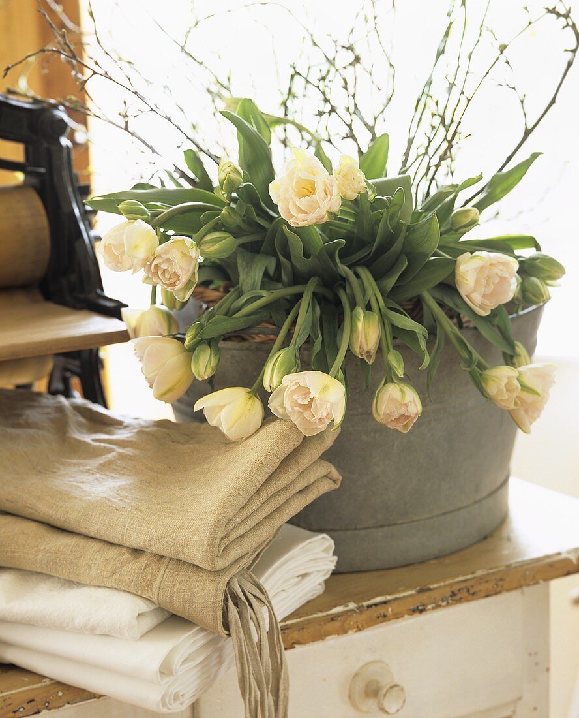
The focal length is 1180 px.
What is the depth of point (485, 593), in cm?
120.4
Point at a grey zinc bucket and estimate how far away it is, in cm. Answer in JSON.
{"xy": [397, 466], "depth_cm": 116.4}
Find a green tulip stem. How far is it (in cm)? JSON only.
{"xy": [280, 296], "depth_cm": 109.1}
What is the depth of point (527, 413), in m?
1.126
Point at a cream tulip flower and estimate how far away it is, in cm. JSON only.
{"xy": [305, 191], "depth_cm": 100.2}
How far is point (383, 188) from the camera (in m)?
1.100
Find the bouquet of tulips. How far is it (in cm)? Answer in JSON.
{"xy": [325, 282], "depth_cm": 111.7}
